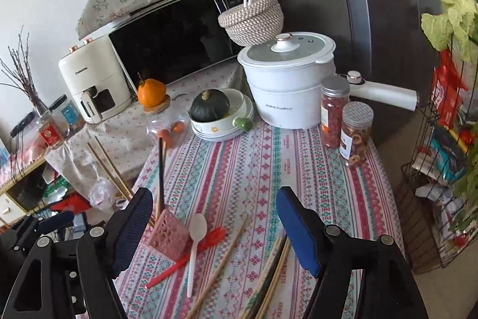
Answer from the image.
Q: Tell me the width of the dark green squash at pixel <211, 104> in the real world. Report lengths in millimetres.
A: 101 millimetres
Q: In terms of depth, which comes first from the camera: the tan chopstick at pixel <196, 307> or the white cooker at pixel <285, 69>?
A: The tan chopstick
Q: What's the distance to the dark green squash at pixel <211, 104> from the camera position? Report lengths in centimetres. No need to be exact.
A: 49 centimetres
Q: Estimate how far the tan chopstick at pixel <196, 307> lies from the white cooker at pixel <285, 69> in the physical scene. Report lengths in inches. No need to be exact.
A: 17 inches
